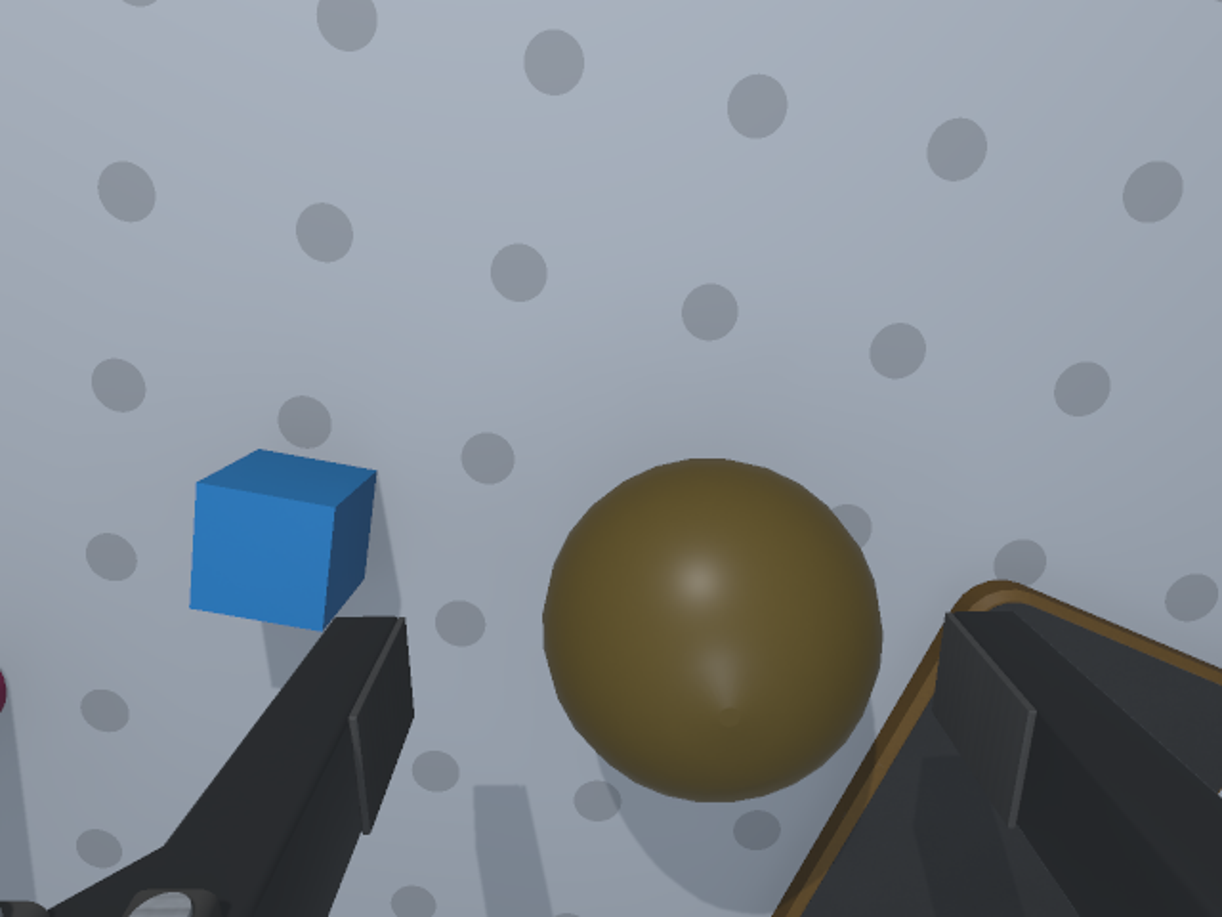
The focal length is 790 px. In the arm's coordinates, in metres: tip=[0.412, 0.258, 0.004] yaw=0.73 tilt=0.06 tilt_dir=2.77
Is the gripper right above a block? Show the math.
Block: pixel (281, 539)
Going straight down, the gripper lands at: (660, 547)
Offset right in the picture ≈ -0.068 m
Offset up in the picture ≈ 0.010 m
Picture right, in the arm's axes = (cos(yaw), sin(yaw)) = (cos(0.73), sin(0.73)) = (0.745, 0.667)
Picture up, in the arm's axes = (-sin(yaw), cos(yaw)) = (-0.667, 0.745)
Move = offset right × picture right + offset up × picture up = -0.068 × (0.745, 0.667) + 0.010 × (-0.667, 0.745) = (-0.057, -0.038) m
New position = tip + move = (0.412, 0.258) + (-0.057, -0.038) = (0.355, 0.220) m
Distance to move = √((-0.057)² + (-0.038)²) = 0.069 m
Lined up (within 0.02 m)? 0.069 ≥ 0.02, so no
